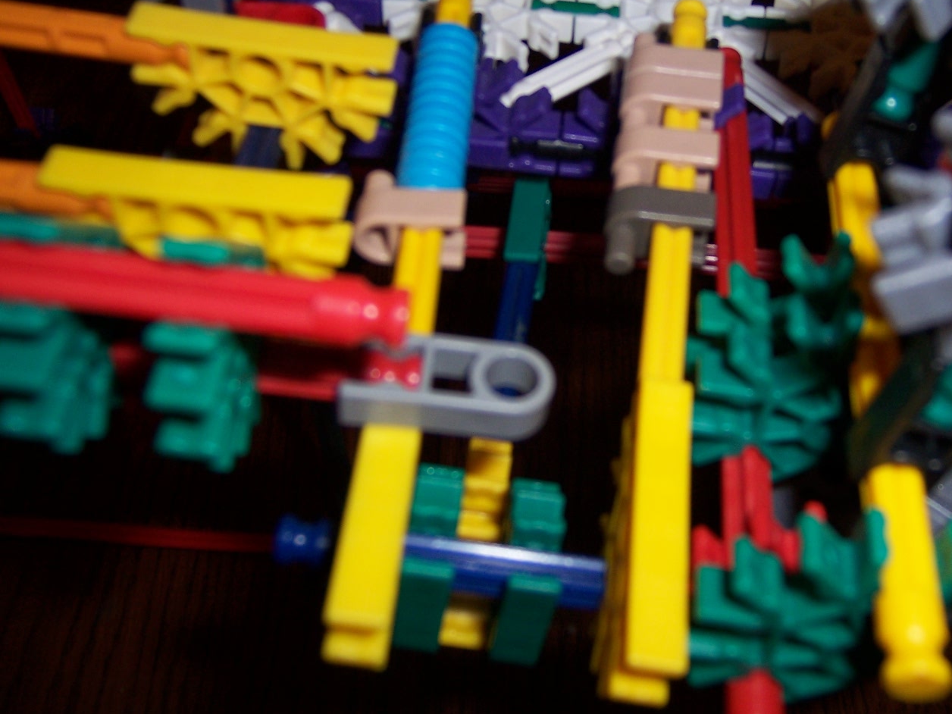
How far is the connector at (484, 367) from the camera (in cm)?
13.1
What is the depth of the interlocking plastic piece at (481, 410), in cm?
13.1
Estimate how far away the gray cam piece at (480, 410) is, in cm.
13.1
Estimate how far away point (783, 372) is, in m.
0.131
